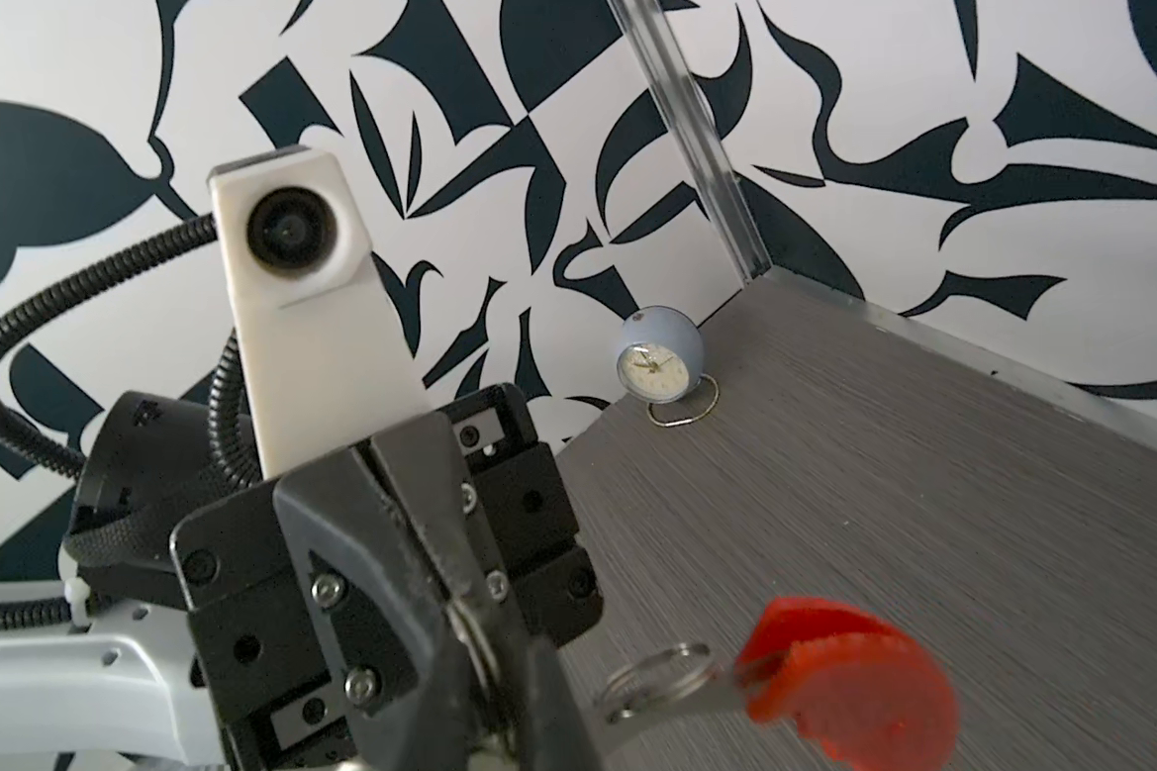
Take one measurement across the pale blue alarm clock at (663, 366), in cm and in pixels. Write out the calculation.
Physical size: about 8.5 cm
Opposite edges: (620, 381), (703, 353)
Apparent size = sqrt((703 - 620)^2 + (381 - 353)^2) = 88 px
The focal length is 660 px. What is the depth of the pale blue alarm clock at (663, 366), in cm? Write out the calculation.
Depth = focal length * physical size / apparent size = 660 * 8.5 / 88 = 63.8 cm
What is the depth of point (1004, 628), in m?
0.399
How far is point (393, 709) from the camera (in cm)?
14.2
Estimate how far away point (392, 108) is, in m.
0.643
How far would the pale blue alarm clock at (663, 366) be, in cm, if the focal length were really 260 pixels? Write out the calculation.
Depth = focal length * physical size / apparent size = 260 * 8.5 / 88 = 25.1 cm
